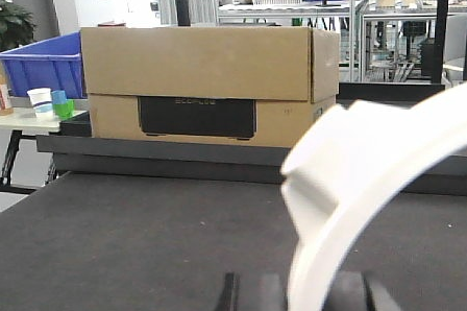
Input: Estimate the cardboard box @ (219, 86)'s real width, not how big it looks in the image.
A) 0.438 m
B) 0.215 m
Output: B
